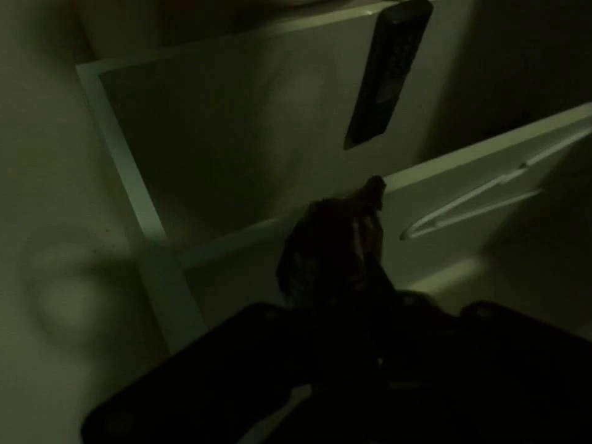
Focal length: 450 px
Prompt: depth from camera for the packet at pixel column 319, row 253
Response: About 6.0 inches from the camera.

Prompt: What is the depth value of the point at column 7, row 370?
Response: Maybe 24.0 inches.

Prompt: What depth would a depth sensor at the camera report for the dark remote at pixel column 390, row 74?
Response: Around 19.8 inches.

